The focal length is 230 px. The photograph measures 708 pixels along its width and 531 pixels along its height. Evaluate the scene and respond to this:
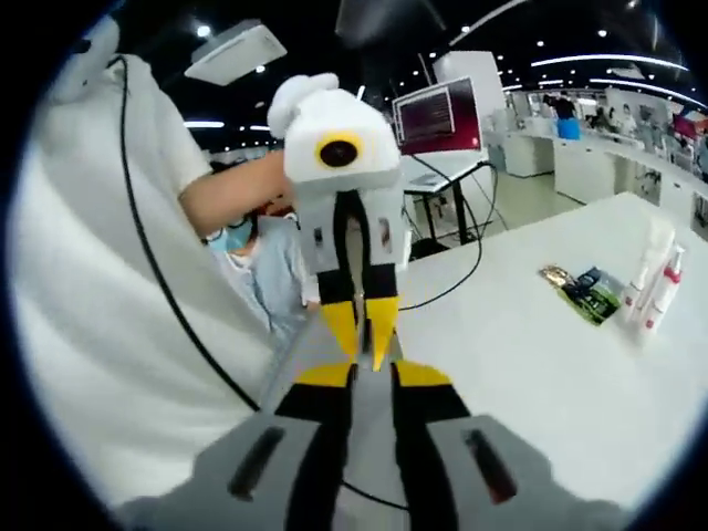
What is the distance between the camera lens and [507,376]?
0.244 metres

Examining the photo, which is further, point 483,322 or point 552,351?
point 483,322

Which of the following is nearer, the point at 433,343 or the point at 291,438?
the point at 291,438

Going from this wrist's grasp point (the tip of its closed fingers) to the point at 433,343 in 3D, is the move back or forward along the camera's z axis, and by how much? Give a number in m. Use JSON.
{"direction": "forward", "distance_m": 0.285}

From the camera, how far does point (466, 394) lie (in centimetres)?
26.3

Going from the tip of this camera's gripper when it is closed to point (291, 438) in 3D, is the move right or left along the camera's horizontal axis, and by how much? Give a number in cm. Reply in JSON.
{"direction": "left", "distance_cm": 3.4}

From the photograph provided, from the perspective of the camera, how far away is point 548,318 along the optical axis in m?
0.275

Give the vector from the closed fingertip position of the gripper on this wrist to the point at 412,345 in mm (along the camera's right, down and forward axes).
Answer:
(78, 118, 319)

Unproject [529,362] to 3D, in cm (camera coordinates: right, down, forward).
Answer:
(21.8, 13.8, 23.8)

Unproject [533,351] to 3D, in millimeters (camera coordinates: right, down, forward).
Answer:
(232, 127, 247)

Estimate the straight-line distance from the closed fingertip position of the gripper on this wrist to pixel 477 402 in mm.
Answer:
215

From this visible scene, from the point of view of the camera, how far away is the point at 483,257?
23.59 inches

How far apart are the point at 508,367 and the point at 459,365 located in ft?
0.276

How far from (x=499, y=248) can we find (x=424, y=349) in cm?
37.6

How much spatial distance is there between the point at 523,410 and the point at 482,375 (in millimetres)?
95

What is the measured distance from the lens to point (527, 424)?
0.163m

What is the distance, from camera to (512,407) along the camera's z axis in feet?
0.644

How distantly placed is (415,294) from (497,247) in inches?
11.01

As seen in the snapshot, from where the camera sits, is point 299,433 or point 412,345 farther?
point 412,345

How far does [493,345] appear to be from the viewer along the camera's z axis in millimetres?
311

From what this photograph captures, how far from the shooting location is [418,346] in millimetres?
432

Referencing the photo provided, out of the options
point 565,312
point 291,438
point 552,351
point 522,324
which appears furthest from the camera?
point 522,324

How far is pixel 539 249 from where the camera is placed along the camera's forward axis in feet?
1.466

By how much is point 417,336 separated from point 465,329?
0.355 ft

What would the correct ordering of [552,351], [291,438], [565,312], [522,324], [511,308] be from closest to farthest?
[291,438]
[552,351]
[565,312]
[522,324]
[511,308]

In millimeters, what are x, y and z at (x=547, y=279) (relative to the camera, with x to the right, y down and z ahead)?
(341, 36, 348)

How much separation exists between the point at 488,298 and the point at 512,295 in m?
0.057
